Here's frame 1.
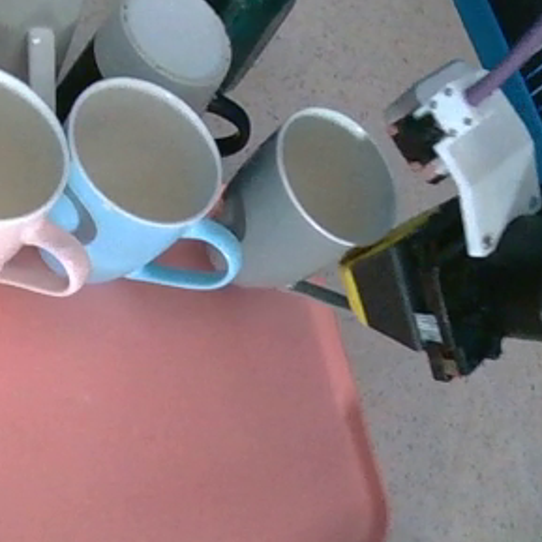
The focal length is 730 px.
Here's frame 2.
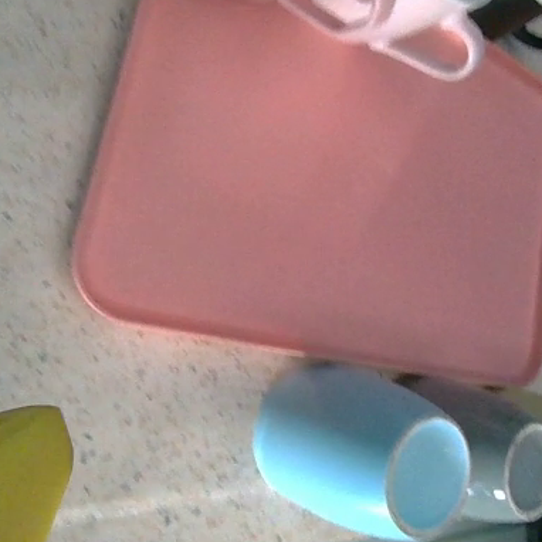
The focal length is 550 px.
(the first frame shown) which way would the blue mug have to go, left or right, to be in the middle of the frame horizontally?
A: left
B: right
B
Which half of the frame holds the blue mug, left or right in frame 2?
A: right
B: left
A
